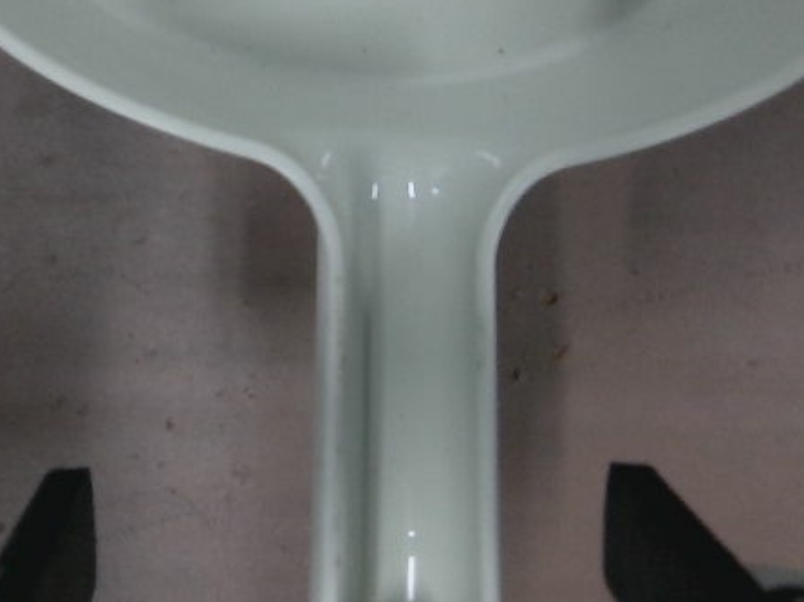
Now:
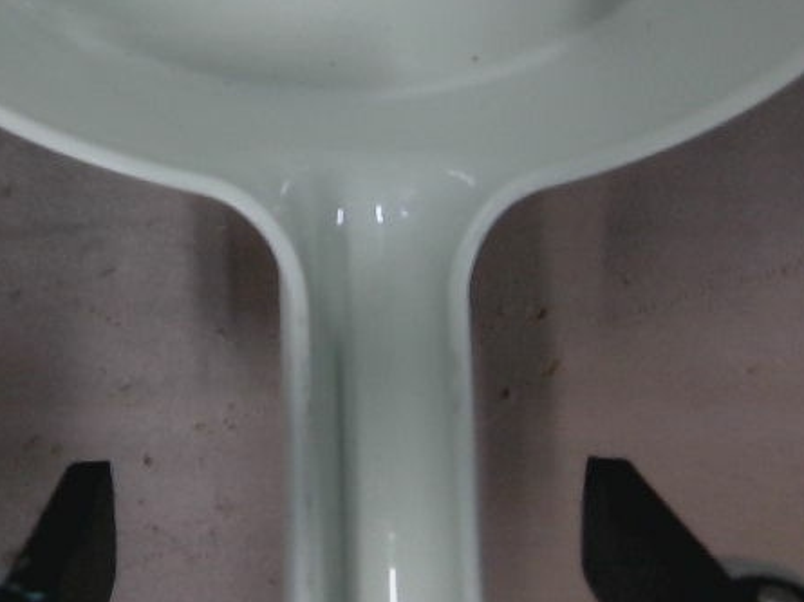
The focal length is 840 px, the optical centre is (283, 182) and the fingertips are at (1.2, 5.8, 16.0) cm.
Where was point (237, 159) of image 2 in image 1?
[279, 130]
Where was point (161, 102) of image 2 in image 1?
[203, 77]
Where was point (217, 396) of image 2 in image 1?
[239, 365]
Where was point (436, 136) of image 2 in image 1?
[464, 119]
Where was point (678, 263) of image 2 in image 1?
[685, 256]
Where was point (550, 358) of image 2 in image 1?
[560, 342]
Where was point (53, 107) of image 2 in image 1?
[108, 74]
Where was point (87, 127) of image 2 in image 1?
[141, 93]
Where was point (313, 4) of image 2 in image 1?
out of view
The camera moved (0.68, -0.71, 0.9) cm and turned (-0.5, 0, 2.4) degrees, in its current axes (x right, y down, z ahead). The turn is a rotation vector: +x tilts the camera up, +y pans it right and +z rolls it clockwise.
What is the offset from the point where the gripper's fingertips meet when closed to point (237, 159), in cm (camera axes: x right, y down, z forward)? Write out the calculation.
In image 1: (279, 130)
Lens distortion: small
Corrected for the turn = (279, 130) rotated by (0.5, 0, -2.4) degrees = (277, 123)
Shift in x = 277 - 237 = 40 px
Pixels from centre = 277 - 283 = -6 px
Depth = (focal length * move right - pixels from centre * move ahead) / shift = (840 * 0.68 - (-6) * 0.9) / 40 = (571.2 - (-5.4)) / 40 = 576.6 / 40 = 14.4 cm
Right of the camera = (x - centre x) * depth / focal length = (237 - 283) * 14.4 / 840 = -0.8 cm
Down from the camera = (y - centre y) * depth / focal length = (159 - 182) * 14.4 / 840 = -0.4 cm
From the fingertips = (right, down, depth) - fingertips = (-0.8, -0.4, 14.4) - (1.2, 5.8, 16.0) = (-2.0, -6.2, -1.6) cm
Between the fingers? no
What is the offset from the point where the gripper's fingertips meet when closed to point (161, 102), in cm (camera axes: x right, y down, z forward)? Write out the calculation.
In image 1: (203, 77)
Lens distortion: small
Corrected for the turn = (203, 77) rotated by (0.5, 0, -2.4) degrees = (198, 73)
Shift in x = 198 - 161 = 37 px
Pixels from centre = 198 - 283 = -85 px
Depth = (focal length * move right - pixels from centre * move ahead) / shift = (840 * 0.68 - (-85) * 0.9) / 37 = (571.2 - (-76.5)) / 37 = 647.7 / 37 = 17.5 cm
Right of the camera = (x - centre x) * depth / focal length = (161 - 283) * 17.5 / 840 = -2.5 cm
Down from the camera = (y - centre y) * depth / focal length = (102 - 182) * 17.5 / 840 = -1.7 cm
From the fingertips = (right, down, depth) - fingertips = (-2.5, -1.7, 17.5) - (1.2, 5.8, 16.0) = (-3.7, -7.5, 1.5) cm
Between the fingers? no
